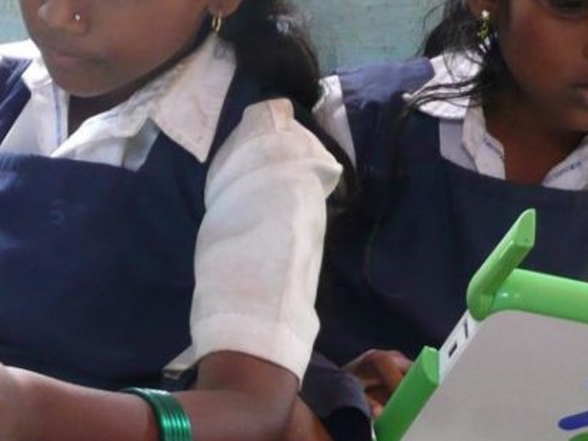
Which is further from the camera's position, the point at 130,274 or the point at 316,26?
the point at 316,26

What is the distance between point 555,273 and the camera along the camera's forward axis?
1667 mm

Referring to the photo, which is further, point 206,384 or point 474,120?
point 474,120

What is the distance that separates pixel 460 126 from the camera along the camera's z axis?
1702 mm

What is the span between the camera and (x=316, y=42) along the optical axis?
6.45 feet

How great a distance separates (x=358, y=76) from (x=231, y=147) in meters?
0.31

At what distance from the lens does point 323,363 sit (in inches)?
59.7

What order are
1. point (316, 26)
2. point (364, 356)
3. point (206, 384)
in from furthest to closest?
point (316, 26) > point (364, 356) > point (206, 384)

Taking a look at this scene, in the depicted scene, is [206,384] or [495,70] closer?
[206,384]

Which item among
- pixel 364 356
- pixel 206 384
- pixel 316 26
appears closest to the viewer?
pixel 206 384

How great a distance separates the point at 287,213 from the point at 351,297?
304 millimetres

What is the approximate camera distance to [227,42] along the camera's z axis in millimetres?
1557

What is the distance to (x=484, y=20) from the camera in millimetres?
1724

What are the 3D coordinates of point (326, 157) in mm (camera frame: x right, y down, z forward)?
(29, -56, 1494)

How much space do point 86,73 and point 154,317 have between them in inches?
8.8

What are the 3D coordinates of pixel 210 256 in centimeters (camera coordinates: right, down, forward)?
(-7, 3, 140)

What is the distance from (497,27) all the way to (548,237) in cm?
22

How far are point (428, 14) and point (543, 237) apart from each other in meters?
0.39

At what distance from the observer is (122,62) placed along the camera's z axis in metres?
1.44

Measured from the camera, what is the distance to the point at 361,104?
170cm

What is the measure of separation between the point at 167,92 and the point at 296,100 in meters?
0.16

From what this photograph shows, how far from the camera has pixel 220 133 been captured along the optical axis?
148 cm

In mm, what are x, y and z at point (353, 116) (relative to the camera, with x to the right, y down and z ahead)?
(60, -106, 1699)
